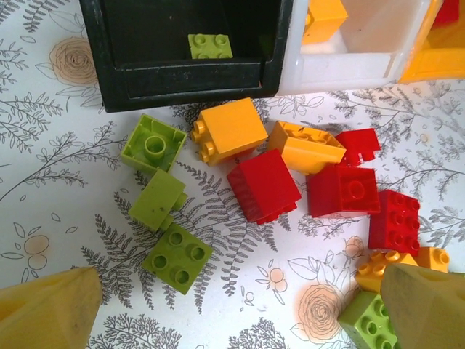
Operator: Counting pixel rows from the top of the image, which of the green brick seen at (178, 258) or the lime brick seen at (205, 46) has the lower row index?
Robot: the lime brick
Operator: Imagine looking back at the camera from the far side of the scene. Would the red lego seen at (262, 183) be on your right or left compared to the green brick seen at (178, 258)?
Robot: left
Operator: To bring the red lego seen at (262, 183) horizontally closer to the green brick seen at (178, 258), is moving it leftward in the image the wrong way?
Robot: no
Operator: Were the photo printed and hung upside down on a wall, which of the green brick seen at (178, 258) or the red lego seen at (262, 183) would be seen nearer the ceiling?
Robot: the green brick
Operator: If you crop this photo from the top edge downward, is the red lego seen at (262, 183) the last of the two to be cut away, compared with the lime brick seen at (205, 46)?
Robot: yes
